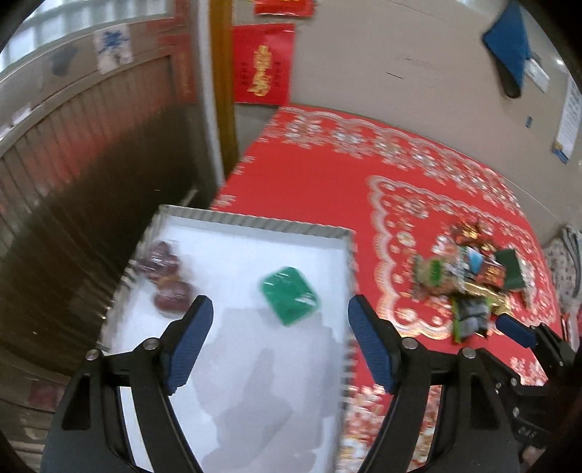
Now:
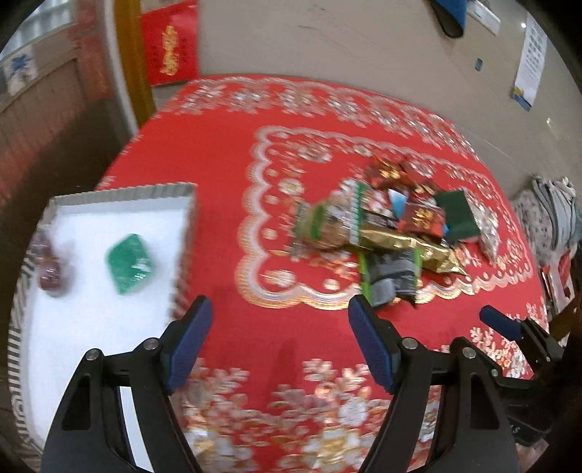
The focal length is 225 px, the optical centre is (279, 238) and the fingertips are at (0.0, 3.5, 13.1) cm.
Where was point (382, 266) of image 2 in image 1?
[469, 308]
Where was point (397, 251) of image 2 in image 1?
[478, 298]
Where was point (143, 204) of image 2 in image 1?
[293, 237]
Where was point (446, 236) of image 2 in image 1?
[503, 287]
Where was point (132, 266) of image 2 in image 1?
[296, 299]
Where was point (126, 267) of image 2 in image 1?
[287, 299]
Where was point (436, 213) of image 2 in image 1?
[501, 270]
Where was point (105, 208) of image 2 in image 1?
[241, 232]
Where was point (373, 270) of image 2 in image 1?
[461, 311]
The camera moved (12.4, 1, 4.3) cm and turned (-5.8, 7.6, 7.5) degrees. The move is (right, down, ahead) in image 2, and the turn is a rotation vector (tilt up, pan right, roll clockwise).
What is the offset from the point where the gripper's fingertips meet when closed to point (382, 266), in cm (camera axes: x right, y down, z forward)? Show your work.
Same point in image 1: (469, 308)
Lens distortion: too large to triangulate
Depth by eye ≈ 18.9 cm
Right of the camera ≈ 9.3 cm
Down from the camera ≈ 2.5 cm
Offset = (right, down, depth) - fingertips = (9.3, 2.5, 18.9) - (0.0, 3.5, 13.1) = (9.3, -1.0, 5.8) cm
Between the fingers? no
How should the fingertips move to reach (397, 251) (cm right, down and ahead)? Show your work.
Same point in image 1: (478, 298)
Lens distortion: too large to triangulate
Depth by eye ≈ 19.1 cm
Right of the camera ≈ 11.0 cm
Down from the camera ≈ 1.2 cm
Offset = (right, down, depth) - fingertips = (11.0, 1.2, 19.1) - (0.0, 3.5, 13.1) = (11.0, -2.3, 6.0) cm
Between the fingers? no
